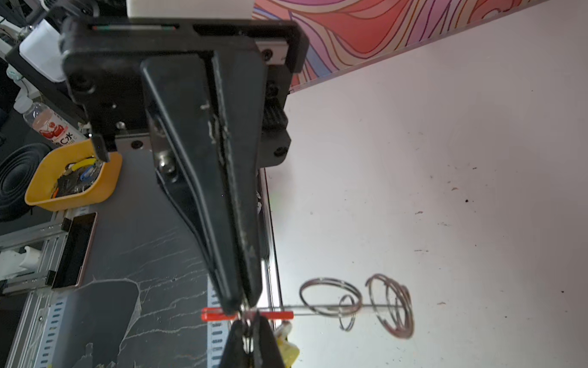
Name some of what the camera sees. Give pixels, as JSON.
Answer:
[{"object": "yellow-tagged silver key", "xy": [288, 351]}]

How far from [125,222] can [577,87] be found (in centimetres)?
85.5

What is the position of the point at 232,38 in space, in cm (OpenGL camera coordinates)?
(-2.5, 5.4, -10.9)

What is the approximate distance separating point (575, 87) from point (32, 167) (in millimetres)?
1545

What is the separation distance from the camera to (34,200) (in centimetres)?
62.4

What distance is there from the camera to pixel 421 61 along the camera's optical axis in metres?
0.631

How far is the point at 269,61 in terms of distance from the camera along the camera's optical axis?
132mm

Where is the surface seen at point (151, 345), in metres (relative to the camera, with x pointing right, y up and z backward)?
(-0.246, -0.260, -0.473)

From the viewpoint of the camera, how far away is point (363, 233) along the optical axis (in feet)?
1.632

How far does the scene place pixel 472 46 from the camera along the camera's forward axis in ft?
2.044

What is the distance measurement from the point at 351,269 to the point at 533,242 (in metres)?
0.234

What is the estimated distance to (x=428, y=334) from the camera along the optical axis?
422 millimetres

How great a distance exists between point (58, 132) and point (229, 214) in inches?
33.87

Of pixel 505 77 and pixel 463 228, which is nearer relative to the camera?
pixel 463 228

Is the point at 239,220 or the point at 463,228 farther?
the point at 463,228

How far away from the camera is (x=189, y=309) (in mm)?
489

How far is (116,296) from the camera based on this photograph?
0.528 metres

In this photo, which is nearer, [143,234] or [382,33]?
[143,234]
